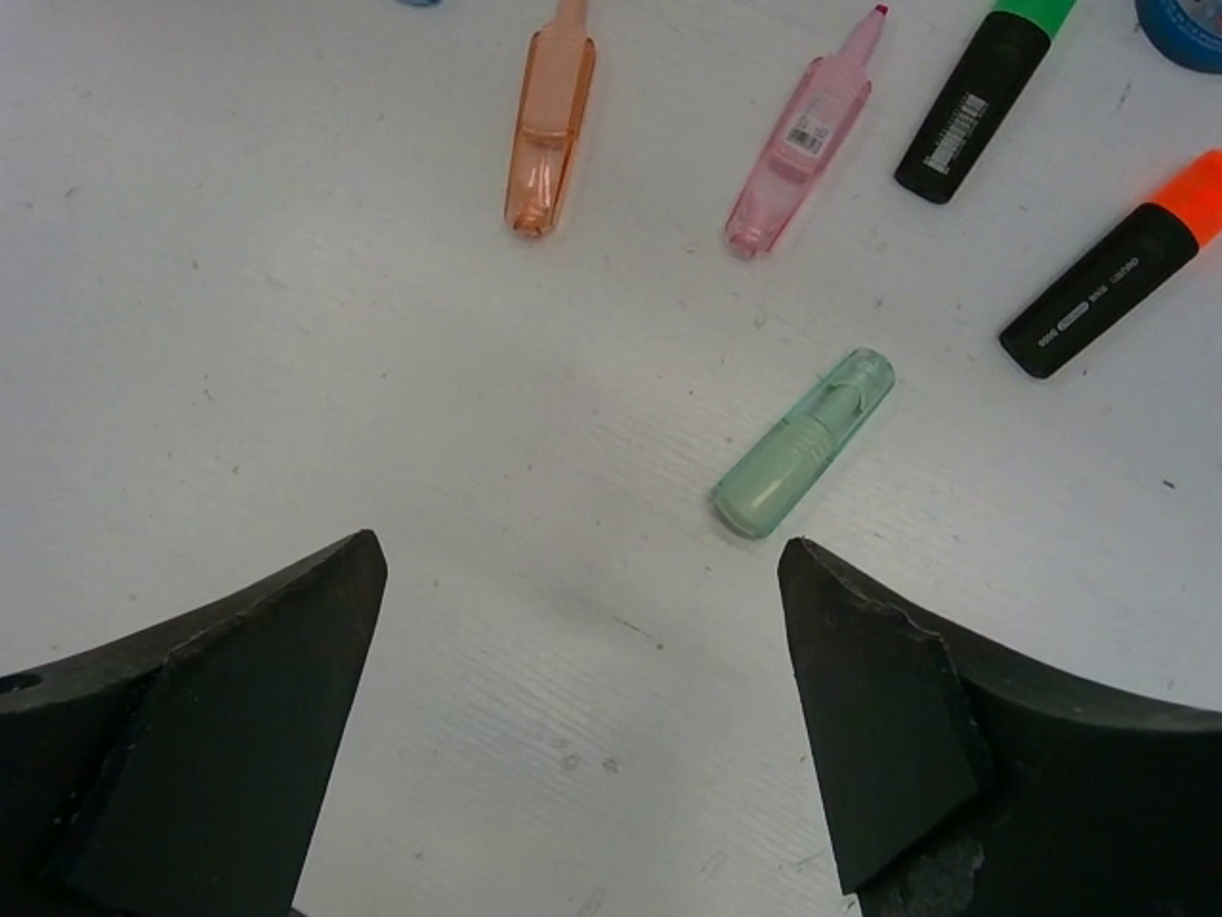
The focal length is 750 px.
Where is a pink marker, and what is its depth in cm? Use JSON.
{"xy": [825, 106], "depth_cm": 28.9}
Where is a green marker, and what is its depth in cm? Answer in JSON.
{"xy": [766, 486], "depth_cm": 27.5}
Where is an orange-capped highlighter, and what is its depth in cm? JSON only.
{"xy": [1165, 234], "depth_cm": 27.2}
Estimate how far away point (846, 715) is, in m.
0.111
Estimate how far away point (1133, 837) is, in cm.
5.6
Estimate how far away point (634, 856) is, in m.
0.278
